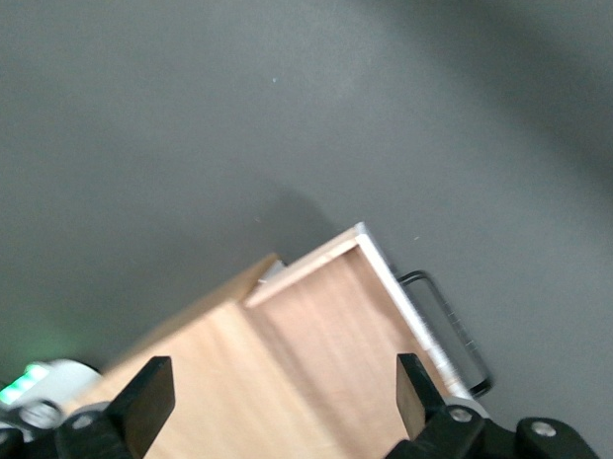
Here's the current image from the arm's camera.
**Question:** Find the difference in distance from the camera, the spot at pixel (488, 277) versus the cabinet at (218, 389). Report lengths in cm. Roughly is fine. Format: JSON
**Answer:** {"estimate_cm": 15}

**Question:** Find the difference in distance from the camera, the spot at pixel (202, 263) versus the spot at pixel (278, 364). Report lengths in cm. Roughly is fine. Format: JSON
**Answer:** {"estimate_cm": 22}

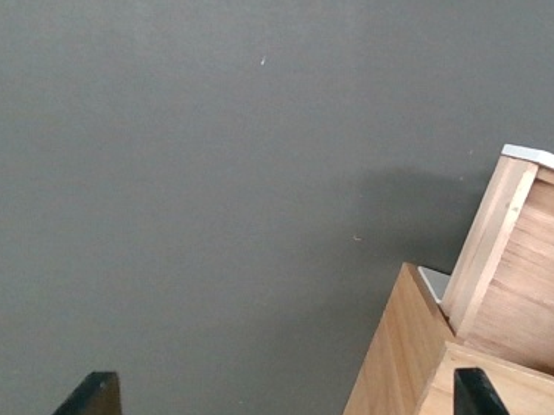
**Question:** Find the difference in distance from the camera, the spot at pixel (124, 384) versus the spot at pixel (529, 206). Report lengths in cm. Roughly is fine. Format: JSON
**Answer:** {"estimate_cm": 19}

